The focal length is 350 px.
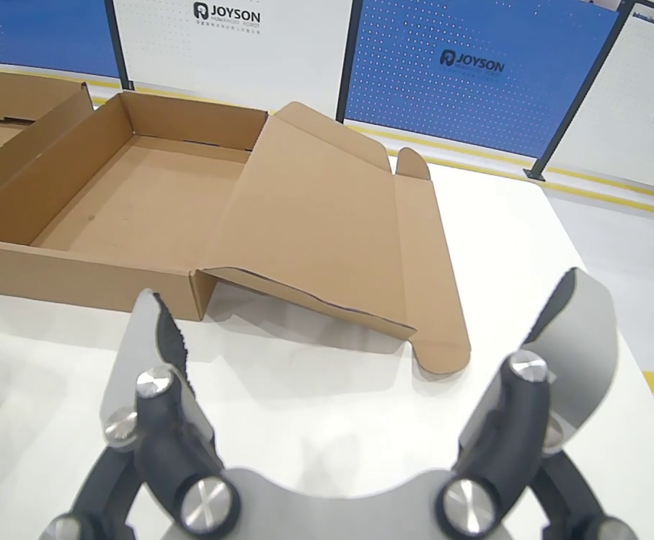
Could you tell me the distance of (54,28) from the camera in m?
2.18

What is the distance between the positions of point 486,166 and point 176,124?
2.26m

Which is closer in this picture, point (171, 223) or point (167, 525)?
point (167, 525)

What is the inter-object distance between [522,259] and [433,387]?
0.810 feet

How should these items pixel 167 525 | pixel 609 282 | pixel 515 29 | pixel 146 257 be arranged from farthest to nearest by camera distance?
1. pixel 515 29
2. pixel 609 282
3. pixel 146 257
4. pixel 167 525

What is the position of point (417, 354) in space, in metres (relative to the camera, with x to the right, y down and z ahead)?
(0.085, 0.078, 0.317)

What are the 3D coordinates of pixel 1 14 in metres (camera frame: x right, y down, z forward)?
(-2.149, -1.683, 2.142)

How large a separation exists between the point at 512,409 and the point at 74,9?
3.08 metres

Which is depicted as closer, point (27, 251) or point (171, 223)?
point (27, 251)

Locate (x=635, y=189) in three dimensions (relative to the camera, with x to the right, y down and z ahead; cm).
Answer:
(225.6, -58.8, 233.1)

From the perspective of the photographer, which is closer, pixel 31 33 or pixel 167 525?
pixel 167 525

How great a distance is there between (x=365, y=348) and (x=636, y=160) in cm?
289.4

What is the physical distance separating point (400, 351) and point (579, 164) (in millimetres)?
2708

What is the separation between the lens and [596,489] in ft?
0.83

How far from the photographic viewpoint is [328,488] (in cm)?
24.2

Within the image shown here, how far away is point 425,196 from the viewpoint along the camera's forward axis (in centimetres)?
51.0

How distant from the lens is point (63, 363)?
28.2 centimetres

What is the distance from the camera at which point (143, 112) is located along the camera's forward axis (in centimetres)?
50.5

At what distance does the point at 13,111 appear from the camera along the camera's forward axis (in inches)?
19.84

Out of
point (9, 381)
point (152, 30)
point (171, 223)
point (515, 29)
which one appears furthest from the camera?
point (152, 30)

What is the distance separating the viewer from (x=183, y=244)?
1.274 ft

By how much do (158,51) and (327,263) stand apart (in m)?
2.60

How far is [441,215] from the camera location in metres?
0.49
